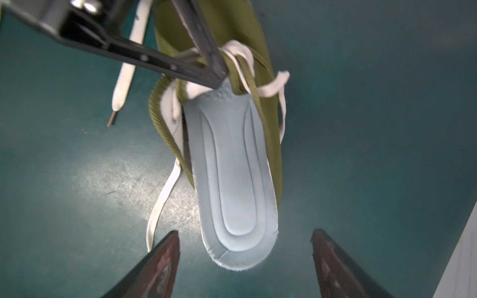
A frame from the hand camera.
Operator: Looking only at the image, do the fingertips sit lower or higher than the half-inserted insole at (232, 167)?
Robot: lower
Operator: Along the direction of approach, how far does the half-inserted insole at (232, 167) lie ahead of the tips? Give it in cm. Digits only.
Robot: 6
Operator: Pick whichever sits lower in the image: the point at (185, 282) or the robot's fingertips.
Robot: the point at (185, 282)
